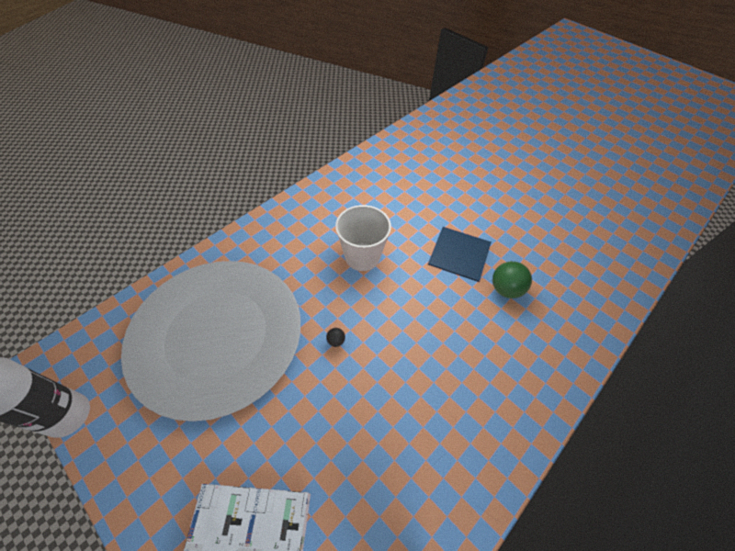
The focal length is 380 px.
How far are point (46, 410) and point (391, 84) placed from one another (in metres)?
2.619

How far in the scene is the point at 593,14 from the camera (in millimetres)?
1893

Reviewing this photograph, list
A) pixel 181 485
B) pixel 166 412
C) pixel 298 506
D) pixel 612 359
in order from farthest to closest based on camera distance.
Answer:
pixel 612 359, pixel 166 412, pixel 181 485, pixel 298 506

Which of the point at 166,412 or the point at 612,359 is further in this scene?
the point at 612,359

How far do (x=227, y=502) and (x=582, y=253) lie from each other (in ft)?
2.293

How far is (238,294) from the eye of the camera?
25.08 inches

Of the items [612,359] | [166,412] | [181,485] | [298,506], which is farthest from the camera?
[612,359]

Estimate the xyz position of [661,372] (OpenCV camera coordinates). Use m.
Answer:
(0.674, 0.222, 0.867)

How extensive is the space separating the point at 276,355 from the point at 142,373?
0.191 metres

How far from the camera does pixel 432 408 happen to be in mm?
545

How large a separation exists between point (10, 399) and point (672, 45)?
2698 mm

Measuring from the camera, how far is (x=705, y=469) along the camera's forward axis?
506 millimetres

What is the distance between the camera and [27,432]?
4.266ft

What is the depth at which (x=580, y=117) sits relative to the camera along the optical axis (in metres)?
0.950

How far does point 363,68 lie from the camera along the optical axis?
2.611 meters

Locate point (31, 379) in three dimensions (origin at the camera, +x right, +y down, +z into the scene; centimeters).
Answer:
(-38.9, 12.1, 43.9)

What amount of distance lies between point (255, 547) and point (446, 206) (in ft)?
2.074

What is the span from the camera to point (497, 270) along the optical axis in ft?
2.059

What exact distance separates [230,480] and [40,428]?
24.2 centimetres

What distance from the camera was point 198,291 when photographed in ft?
2.082

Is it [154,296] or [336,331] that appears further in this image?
[154,296]

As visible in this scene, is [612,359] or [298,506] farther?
[612,359]

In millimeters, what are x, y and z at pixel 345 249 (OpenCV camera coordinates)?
(-36, -43, 625)
